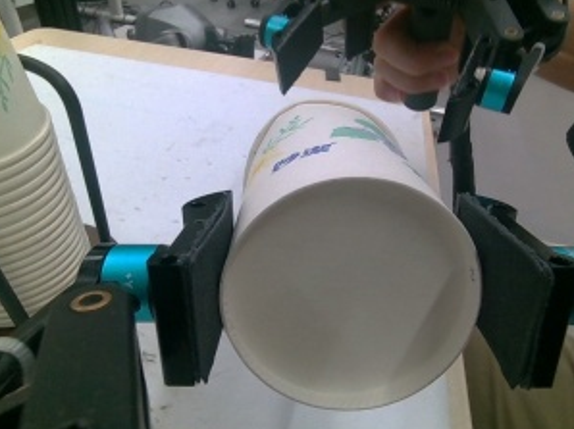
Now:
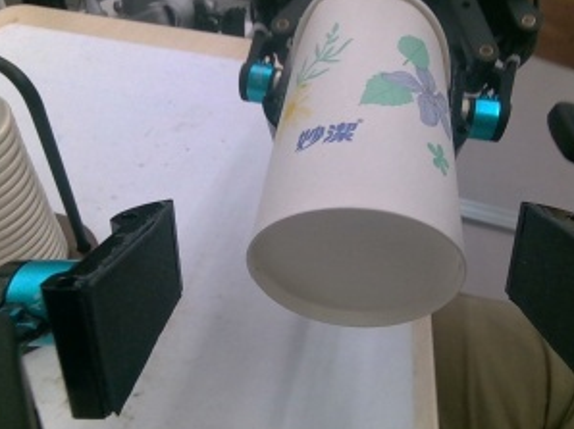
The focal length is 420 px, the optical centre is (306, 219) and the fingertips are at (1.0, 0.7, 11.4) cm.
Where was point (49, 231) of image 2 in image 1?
[77, 240]
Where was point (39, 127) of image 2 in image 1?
[76, 133]
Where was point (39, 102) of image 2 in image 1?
[78, 108]
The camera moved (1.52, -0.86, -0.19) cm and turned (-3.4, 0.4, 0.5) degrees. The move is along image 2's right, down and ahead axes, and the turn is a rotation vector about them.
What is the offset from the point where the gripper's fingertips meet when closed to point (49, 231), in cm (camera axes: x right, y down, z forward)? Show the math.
Same point in image 1: (77, 240)
Lens distortion: small, but the shift is too small to rely on once the turn is undone
Depth by eye ≈ 22.9 cm
Right of the camera ≈ -14.2 cm
Down from the camera ≈ 0.7 cm
Offset = (right, down, depth) − fingertips = (-14.2, 0.7, 22.9) − (1.0, 0.7, 11.4) = (-15.2, 0.0, 11.5) cm
Between the fingers? no
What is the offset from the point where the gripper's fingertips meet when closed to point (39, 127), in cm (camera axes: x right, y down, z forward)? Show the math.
Same point in image 1: (76, 133)
Lens distortion: small
Without the rotation = (76, 133) rotated by (3.4, -0.4, -0.5) degrees = (68, 108)
Shift in x = 68 − 39 = 29 px
Pixels from centre = 68 − 306 = -238 px
Depth = (focal length × move right − pixels from centre × move ahead) / shift = (420 × 1.52 − (-238) × (-0.19)) / 29 = (638.4 − 45.22) / 29 = 593.18 / 29 = 20.5 cm
Right of the camera = (x − centre x) × depth / focal length = (39 − 306) × 20.5 / 420 = -13.0 cm
Down from the camera = (y − centre y) × depth / focal length = (127 − 219) × 20.5 / 420 = -4.5 cm
Offset = (right, down, depth) − fingertips = (-13.0, -4.5, 20.5) − (1.0, 0.7, 11.4) = (-14.0, -5.2, 9.1) cm
Between the fingers? no
